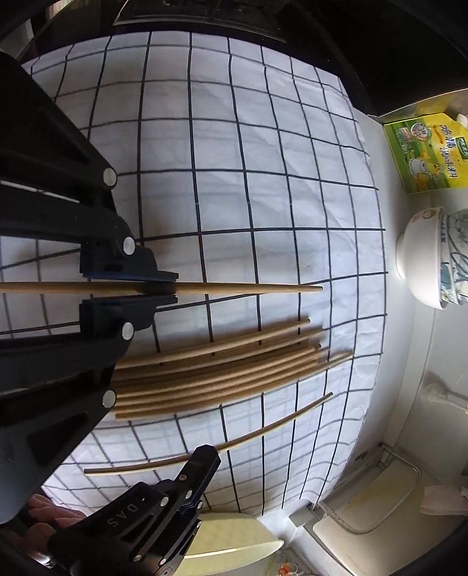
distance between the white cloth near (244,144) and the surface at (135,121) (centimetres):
8.7
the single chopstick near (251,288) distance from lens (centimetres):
14.3
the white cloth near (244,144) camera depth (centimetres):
14.9
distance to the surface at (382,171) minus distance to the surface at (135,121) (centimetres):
10.2
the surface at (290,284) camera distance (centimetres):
17.4
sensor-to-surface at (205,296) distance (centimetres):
15.2
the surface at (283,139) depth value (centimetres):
15.9
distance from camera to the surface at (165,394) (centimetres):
14.2
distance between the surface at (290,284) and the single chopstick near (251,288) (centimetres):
4.7
